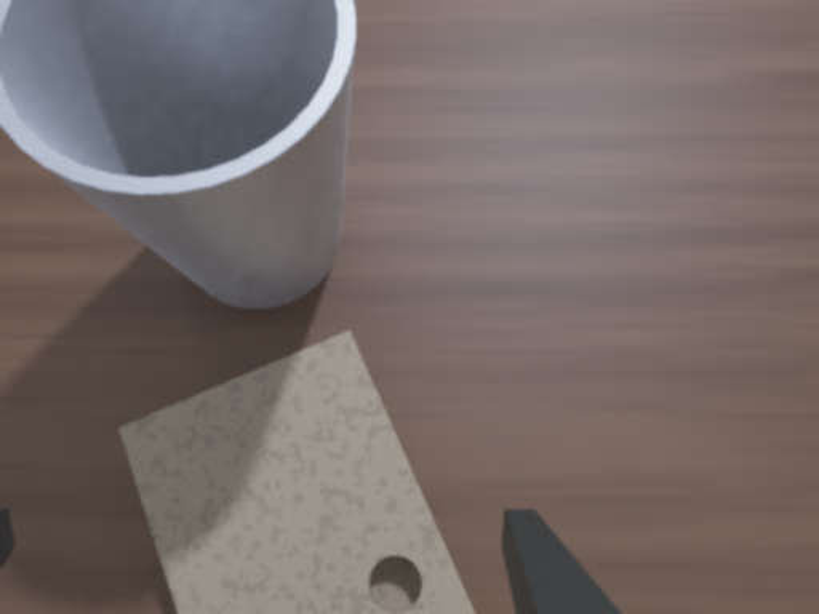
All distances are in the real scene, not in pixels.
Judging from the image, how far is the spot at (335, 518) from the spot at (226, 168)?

3.7 inches

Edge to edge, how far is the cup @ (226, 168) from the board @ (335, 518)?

0.6 inches

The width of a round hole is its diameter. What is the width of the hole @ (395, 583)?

0.5 inches

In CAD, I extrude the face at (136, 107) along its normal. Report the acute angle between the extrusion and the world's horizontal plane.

7 deg

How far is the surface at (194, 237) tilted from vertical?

7 deg

